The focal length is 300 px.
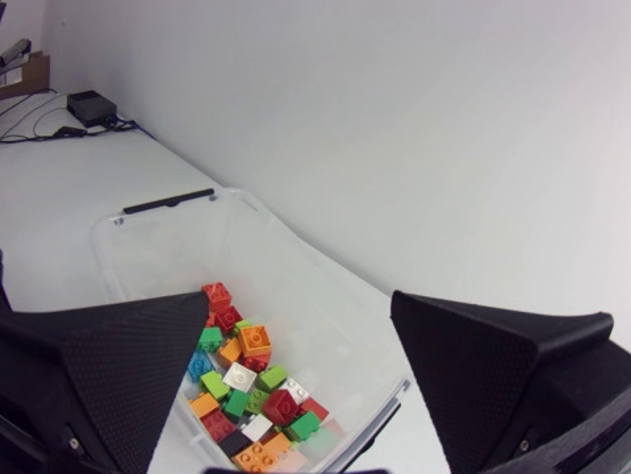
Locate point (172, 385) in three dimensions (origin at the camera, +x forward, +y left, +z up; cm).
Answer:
(7.3, 4.1, -4.4)

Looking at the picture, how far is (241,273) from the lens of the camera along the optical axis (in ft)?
1.185

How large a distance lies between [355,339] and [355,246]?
1.002 feet

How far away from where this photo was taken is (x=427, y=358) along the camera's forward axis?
0.079 metres

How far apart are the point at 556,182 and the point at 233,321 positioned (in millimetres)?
510

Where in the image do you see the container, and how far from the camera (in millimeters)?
[316,296], 294 millimeters

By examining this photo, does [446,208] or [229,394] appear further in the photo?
[446,208]

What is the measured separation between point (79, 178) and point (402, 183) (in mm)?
666

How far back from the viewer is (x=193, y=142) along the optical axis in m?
0.672

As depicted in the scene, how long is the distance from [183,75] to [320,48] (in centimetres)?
37.9

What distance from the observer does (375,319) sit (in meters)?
0.256

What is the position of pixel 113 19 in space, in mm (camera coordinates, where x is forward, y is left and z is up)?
(638, 686, 738)

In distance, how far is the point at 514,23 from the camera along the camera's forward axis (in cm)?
26.8

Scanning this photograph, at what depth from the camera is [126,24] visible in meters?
0.622

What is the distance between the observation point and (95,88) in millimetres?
835

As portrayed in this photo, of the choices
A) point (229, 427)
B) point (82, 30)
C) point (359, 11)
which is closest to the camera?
point (229, 427)

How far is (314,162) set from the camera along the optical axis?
53.4cm

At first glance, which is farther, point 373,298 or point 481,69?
point 373,298
